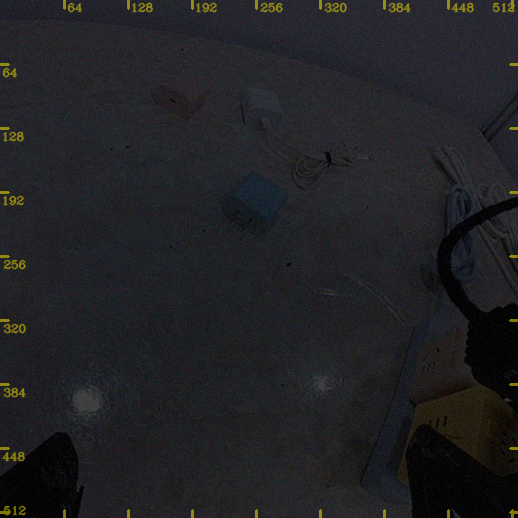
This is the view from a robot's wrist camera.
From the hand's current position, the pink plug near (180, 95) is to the left.
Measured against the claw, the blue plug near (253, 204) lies right.
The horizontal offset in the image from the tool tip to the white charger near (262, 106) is 2.9 cm right.
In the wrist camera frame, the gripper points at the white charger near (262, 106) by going up.
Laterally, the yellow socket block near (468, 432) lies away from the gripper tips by 13.3 cm right.
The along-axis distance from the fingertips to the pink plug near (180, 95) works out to 34.9 cm.
